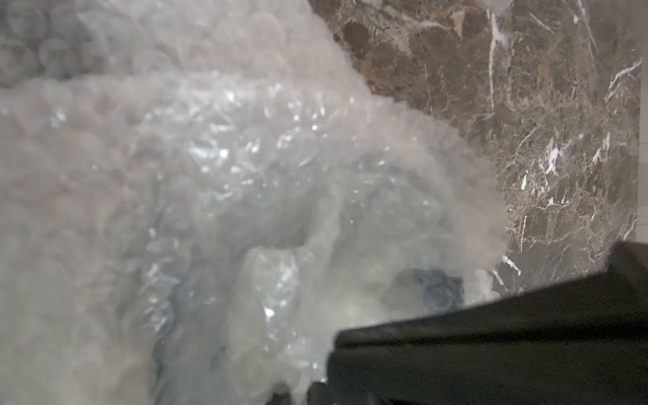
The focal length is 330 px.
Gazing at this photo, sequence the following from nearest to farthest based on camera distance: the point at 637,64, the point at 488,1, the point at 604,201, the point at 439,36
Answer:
the point at 488,1 → the point at 439,36 → the point at 604,201 → the point at 637,64

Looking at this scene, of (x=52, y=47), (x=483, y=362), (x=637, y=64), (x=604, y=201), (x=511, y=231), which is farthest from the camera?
(x=637, y=64)

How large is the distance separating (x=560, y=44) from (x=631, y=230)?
26.4 centimetres

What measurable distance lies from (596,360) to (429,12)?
0.617 feet

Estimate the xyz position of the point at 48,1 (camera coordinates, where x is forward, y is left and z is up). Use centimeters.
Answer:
(10.0, 8.7, 5.9)

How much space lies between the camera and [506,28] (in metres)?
0.250

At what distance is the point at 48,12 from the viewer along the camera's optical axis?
0.100 metres

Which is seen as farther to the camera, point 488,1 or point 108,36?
point 488,1

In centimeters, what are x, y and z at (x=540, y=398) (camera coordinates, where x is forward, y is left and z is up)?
(6.6, -4.0, -3.5)

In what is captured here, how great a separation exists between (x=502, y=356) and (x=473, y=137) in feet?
0.604

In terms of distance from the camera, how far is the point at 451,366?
7.9cm

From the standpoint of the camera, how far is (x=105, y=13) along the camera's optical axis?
0.108 metres

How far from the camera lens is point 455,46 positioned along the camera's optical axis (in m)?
0.219

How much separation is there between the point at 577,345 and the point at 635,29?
0.458 metres

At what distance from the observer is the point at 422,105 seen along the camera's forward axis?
0.205 m

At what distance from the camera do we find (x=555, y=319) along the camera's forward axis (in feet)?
0.272

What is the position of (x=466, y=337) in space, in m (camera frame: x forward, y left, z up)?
(0.088, -0.036, -0.033)

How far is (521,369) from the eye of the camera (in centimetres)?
7.2

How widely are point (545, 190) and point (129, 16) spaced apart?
12.44 inches

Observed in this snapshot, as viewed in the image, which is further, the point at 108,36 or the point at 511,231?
the point at 511,231

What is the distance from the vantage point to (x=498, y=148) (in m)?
0.253

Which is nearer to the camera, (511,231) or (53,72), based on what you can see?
(53,72)

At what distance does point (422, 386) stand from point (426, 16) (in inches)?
7.44
